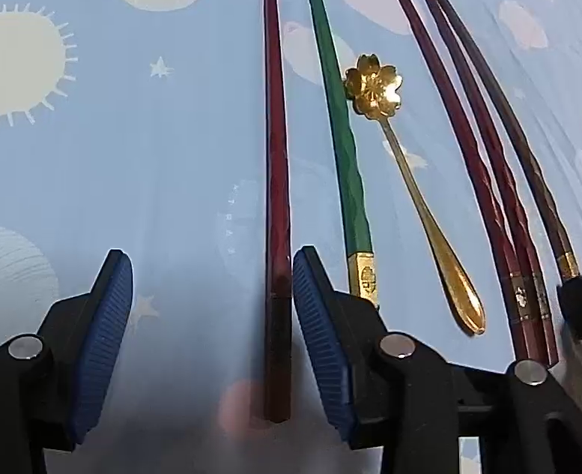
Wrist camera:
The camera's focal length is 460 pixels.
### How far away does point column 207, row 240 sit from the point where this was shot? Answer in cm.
About 14.8 centimetres

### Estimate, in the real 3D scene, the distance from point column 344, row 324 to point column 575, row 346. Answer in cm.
About 14.2 centimetres

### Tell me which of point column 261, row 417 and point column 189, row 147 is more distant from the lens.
Point column 189, row 147

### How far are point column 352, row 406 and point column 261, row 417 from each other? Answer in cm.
About 6.3 centimetres

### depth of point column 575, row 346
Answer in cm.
About 17.2 centimetres

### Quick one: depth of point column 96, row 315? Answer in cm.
About 9.1 centimetres

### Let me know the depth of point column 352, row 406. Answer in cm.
About 7.8 centimetres

